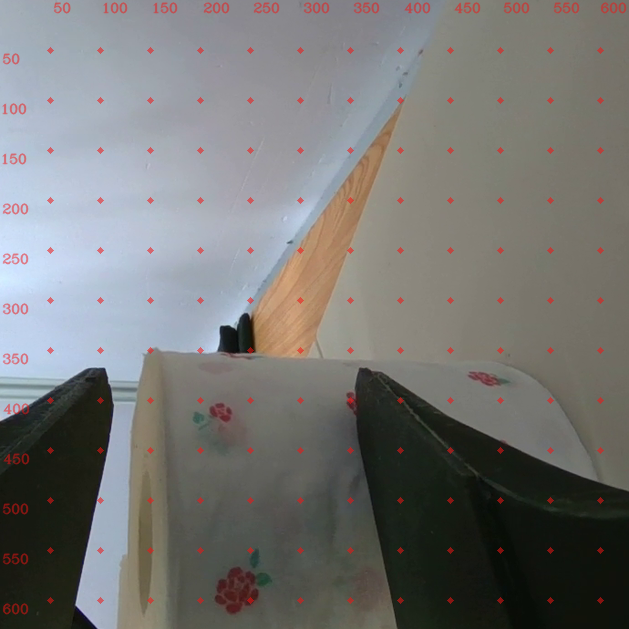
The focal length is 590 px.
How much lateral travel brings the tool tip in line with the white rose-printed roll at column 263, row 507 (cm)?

0.6 centimetres to the right

